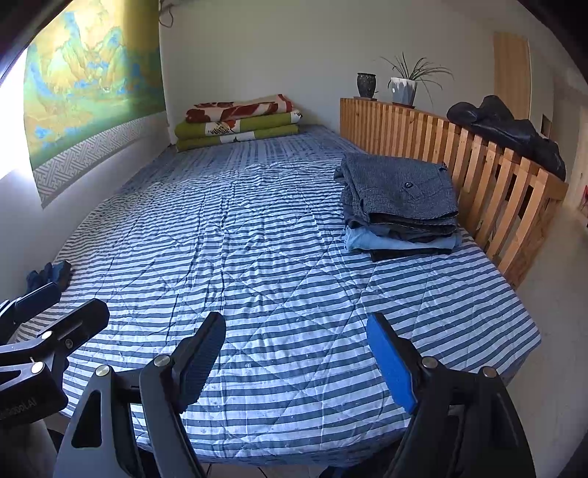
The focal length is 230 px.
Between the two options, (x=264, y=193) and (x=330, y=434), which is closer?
(x=330, y=434)

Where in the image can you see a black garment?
(507, 132)

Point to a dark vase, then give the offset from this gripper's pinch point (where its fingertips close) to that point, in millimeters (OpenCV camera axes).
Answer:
(366,85), offset (427, -1032, 880)

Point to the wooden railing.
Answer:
(489, 177)

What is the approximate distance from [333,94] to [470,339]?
1.923 meters

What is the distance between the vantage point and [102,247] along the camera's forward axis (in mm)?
509

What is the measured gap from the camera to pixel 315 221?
51.8 centimetres

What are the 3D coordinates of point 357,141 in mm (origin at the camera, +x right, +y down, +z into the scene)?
(358, -640, 1129)

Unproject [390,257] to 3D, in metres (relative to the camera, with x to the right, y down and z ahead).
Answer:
(0.190, 0.007, 0.419)

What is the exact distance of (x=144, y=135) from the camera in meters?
1.120

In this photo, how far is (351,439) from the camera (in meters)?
0.189

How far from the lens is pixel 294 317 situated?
13.17 inches

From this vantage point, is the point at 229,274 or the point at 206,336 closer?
the point at 206,336

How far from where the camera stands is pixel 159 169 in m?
1.059

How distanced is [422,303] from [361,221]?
0.599ft

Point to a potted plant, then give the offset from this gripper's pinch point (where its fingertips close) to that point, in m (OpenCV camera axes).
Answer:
(404, 88), offset (0.496, -0.783, 0.594)

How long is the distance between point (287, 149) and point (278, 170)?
1.171 feet

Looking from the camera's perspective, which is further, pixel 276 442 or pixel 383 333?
pixel 276 442

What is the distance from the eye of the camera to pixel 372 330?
0.112 meters

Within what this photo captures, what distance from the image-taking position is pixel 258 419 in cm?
21.8

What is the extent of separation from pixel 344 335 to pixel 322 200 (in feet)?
1.300
